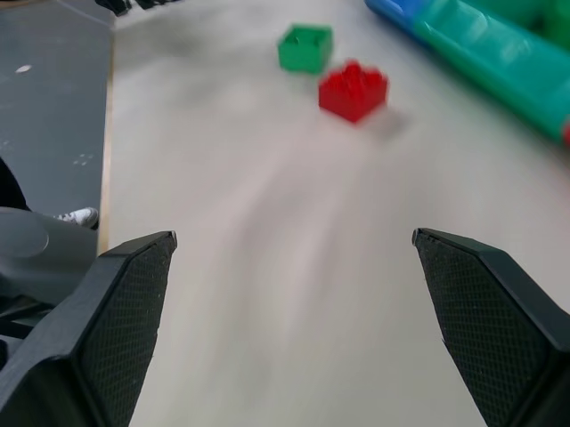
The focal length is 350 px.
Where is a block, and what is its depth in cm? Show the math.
Location: (305, 48)
Edge pixels: (303, 71), (307, 25)
Apparent size = sqrt((307 - 303)^2 + (71 - 25)^2) = 46 px
Actual size ≈ 3.4 cm
Depth = focal length * actual size / apparent size = 350 * 3.4 / 46 = 25.9 cm
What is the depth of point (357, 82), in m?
0.221
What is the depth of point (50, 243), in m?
0.347
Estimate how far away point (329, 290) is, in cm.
16.2
